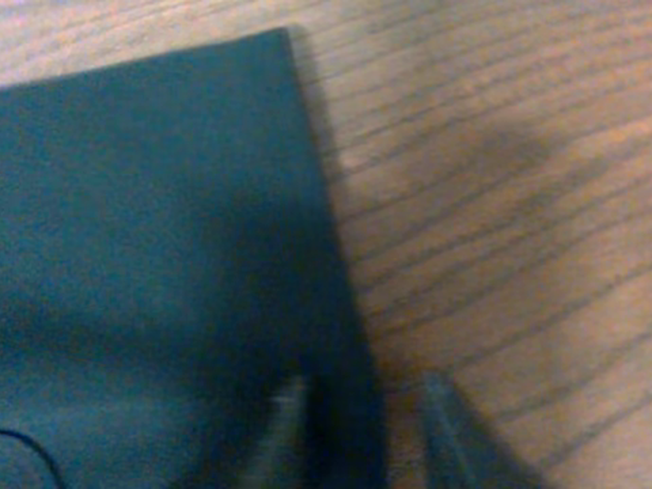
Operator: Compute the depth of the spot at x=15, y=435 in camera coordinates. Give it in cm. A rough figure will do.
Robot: 11 centimeters
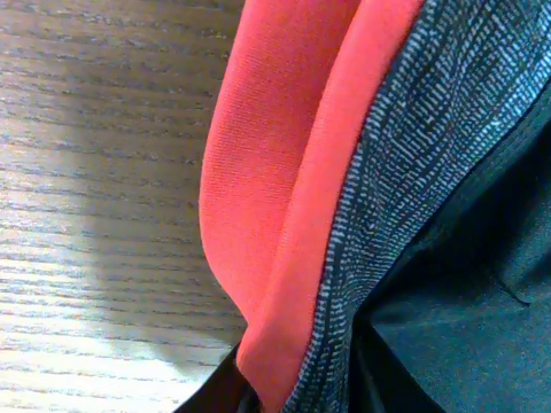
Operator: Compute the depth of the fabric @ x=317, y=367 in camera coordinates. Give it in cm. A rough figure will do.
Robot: 7 centimeters
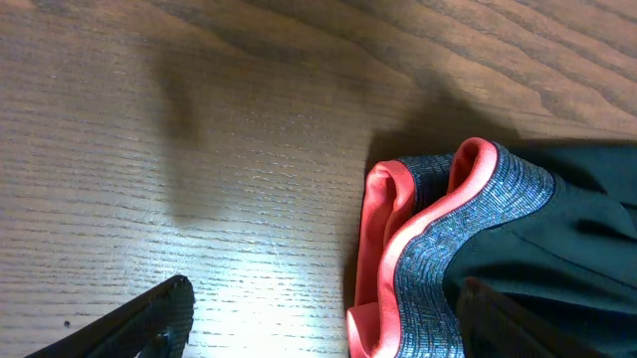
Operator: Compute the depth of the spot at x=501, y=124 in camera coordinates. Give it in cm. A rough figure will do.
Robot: 18 centimeters
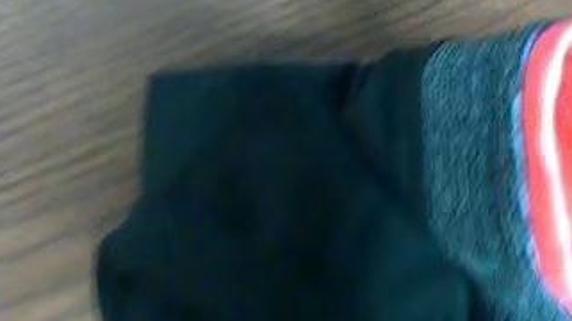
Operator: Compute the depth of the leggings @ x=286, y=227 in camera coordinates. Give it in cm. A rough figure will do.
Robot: 20 centimeters
